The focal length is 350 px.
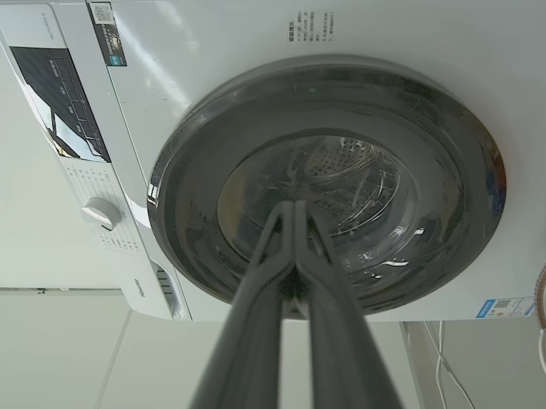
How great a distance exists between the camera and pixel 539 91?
1.295ft

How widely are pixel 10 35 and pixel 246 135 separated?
0.286 m

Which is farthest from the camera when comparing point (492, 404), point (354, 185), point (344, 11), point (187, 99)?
point (492, 404)

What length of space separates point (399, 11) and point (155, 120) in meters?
0.302

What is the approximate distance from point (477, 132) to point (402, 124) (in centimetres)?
8.5

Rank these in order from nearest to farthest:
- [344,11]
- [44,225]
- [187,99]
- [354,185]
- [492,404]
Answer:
[344,11] → [187,99] → [354,185] → [492,404] → [44,225]

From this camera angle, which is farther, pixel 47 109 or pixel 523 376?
pixel 523 376

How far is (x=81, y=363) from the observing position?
55.04 inches

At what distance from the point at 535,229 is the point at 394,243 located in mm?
225

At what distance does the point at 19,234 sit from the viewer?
1.443m

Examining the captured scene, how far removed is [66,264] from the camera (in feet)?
5.132

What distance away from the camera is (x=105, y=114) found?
44.1cm

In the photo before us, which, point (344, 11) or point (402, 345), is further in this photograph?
point (402, 345)

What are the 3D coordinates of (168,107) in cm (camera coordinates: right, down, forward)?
(-12.6, -11.8, 42.5)

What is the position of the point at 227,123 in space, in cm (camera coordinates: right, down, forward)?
(-5.1, -9.0, 39.1)

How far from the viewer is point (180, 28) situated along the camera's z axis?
365 millimetres

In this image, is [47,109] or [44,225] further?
[44,225]

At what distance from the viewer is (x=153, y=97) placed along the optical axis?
418mm

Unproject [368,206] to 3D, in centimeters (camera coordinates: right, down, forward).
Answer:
(15.8, 0.3, 58.2)

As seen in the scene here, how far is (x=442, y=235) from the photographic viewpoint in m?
0.509

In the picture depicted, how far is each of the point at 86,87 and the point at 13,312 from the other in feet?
5.234

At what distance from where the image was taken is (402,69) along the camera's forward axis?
36.2cm

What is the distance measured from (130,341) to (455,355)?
1218mm
